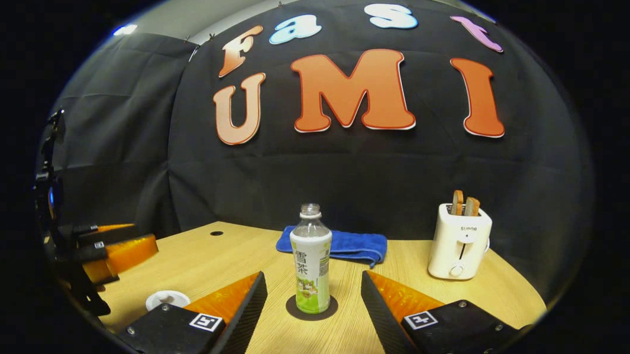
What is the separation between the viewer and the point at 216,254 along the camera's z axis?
17.58 inches

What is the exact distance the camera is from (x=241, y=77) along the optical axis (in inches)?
25.56

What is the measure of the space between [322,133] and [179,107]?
0.879 meters

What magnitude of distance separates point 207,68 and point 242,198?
0.819m

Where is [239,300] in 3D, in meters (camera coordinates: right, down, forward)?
(-0.046, 0.085, 0.087)

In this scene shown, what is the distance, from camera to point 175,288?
10.14 inches

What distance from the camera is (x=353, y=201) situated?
547 mm

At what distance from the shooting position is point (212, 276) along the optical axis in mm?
330

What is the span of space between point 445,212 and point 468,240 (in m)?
0.104

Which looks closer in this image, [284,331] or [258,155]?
[284,331]

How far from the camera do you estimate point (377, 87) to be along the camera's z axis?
18.48 inches

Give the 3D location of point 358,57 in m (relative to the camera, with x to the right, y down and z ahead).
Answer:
(0.135, -0.432, 0.478)

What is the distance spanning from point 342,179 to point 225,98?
611 millimetres

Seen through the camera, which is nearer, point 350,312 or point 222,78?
point 350,312

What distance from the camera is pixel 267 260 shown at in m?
0.425

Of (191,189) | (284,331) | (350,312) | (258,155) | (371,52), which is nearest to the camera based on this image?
(284,331)

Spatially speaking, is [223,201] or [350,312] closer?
[350,312]

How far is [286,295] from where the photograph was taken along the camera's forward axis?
289 mm

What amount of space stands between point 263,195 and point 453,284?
2.100 ft

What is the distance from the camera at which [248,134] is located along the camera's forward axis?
0.646m

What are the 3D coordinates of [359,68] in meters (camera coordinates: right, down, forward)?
(0.133, -0.373, 0.480)

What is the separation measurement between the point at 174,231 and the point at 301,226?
0.935 meters

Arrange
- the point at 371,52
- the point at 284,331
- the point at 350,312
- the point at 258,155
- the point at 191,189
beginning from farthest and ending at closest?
the point at 191,189 → the point at 258,155 → the point at 371,52 → the point at 350,312 → the point at 284,331
